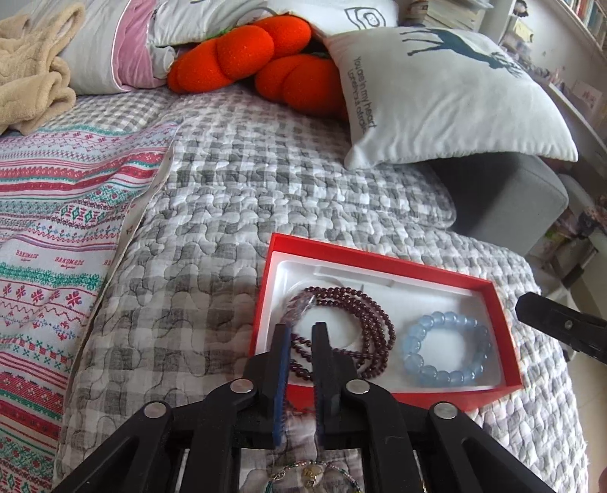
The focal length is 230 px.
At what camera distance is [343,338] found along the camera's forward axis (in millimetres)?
161

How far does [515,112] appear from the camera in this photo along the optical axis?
0.286m

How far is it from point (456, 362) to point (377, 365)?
0.063 metres

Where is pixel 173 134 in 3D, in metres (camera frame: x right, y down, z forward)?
(-0.190, -0.175, 0.351)

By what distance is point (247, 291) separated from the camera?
0.680ft

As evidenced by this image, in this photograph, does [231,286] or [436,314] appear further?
[231,286]

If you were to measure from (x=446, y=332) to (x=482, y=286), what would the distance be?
0.056 meters

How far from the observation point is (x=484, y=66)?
0.304 meters

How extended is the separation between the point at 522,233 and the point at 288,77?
1.713 ft

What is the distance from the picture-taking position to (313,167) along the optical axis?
1.225 feet

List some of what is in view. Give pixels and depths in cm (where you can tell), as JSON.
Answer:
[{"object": "dark red bead strand", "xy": [374, 322]}, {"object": "dark red bracelet", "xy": [342, 322]}, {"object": "orange cushion", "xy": [243, 57], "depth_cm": 45.0}, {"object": "checked quilt", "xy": [213, 235], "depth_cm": 23.6}, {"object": "red box", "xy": [379, 262], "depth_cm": 18.4}, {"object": "pale blue bead bracelet", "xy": [446, 347]}]

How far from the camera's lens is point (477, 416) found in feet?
0.557

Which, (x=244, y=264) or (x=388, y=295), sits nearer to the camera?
(x=388, y=295)

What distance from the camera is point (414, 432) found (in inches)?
2.40

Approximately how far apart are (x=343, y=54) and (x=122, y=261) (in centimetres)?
47.5

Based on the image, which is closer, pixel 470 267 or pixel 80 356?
pixel 80 356

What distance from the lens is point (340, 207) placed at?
310 mm

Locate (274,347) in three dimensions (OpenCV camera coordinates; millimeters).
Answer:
(-11, 35, 101)
